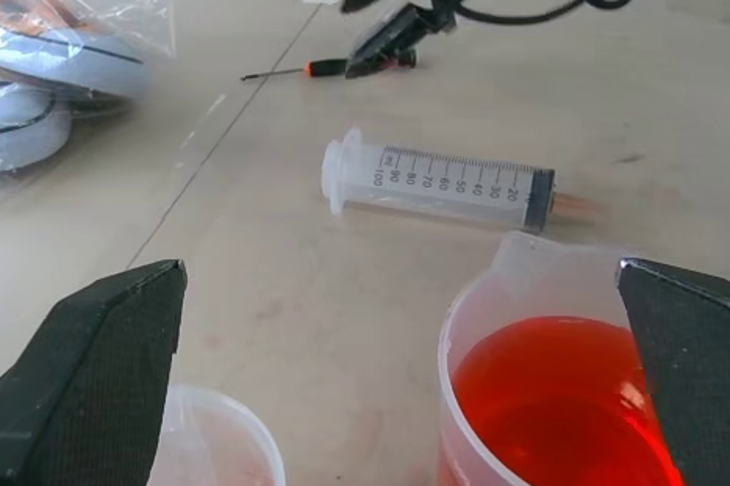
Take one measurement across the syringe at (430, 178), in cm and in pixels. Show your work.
Real size: about 13.4 cm
Edges: (322, 169), (552, 190)
Apparent size = sqrt((552 - 322)^2 + (190 - 169)^2) = 231 px
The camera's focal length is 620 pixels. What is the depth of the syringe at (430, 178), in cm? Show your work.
Distance = focal length * real size / apparent size = 620 * 13.4 / 231 = 36.0 cm
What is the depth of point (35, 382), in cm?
6.3
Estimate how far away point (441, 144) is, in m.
0.42
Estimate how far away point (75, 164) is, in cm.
43.7
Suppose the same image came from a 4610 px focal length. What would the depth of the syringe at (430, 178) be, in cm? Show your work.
Distance = focal length * real size / apparent size = 4610 * 13.4 / 231 = 267.4 cm
